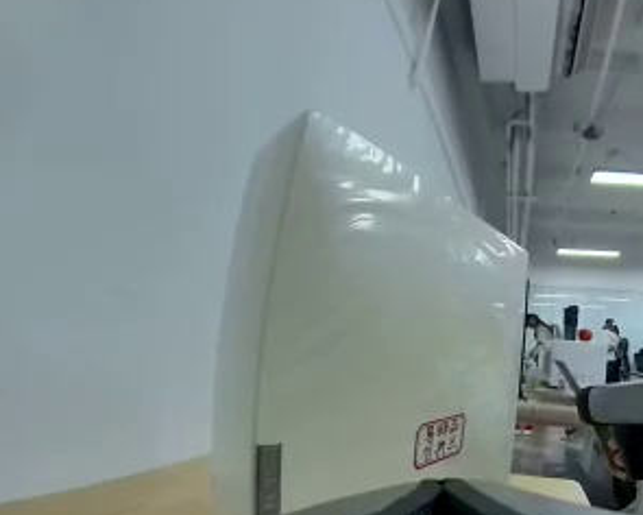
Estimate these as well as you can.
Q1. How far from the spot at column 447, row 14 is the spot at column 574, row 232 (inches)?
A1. Roughly 163.2 in.

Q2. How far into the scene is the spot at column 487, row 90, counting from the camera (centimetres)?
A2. Its depth is about 266.6 cm.

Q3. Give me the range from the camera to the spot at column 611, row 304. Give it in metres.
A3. 3.664 m, roughly.

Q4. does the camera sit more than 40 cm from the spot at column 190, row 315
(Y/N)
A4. Y

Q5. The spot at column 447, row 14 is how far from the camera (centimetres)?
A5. 202.6 cm from the camera.

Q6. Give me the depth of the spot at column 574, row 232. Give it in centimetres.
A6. Its depth is about 430.3 cm.

